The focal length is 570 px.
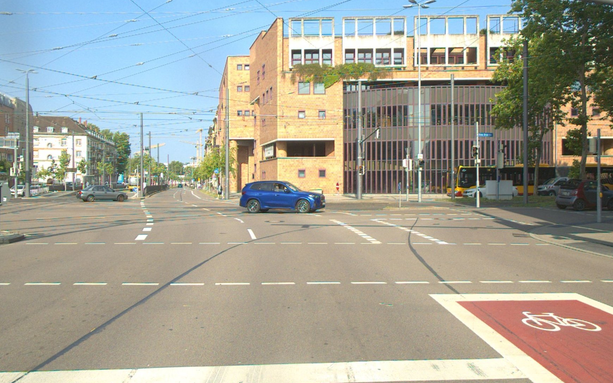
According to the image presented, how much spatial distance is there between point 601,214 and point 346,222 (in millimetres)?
12752

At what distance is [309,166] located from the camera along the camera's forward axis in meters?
67.0

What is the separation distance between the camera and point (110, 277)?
9.08m

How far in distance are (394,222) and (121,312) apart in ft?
54.1

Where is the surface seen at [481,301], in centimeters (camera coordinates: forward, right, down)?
(753, 230, 137)

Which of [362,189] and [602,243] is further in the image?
[362,189]

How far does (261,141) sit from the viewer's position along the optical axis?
77.7 meters

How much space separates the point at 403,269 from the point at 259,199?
19.9 metres

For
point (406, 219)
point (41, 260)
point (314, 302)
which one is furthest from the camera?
point (406, 219)

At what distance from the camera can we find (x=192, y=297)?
24.9 feet

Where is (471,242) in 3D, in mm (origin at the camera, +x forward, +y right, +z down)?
(15515, 4477, 1320)

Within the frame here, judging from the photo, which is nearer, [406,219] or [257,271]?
[257,271]

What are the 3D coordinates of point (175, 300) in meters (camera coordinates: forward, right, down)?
(7.46, -1.71, 1.36)

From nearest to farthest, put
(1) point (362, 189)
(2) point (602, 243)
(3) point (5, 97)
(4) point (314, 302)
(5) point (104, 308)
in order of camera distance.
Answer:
(5) point (104, 308)
(4) point (314, 302)
(2) point (602, 243)
(3) point (5, 97)
(1) point (362, 189)

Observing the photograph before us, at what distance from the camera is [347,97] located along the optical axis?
67.2 metres

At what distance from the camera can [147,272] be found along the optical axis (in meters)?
9.64

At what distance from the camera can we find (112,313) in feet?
22.0

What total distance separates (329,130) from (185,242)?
175 feet

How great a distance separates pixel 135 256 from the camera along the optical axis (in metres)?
11.7

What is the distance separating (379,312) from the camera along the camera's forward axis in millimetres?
6893

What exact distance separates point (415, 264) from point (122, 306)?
586cm

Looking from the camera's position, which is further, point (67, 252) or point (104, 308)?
point (67, 252)

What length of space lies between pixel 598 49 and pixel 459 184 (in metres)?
21.8
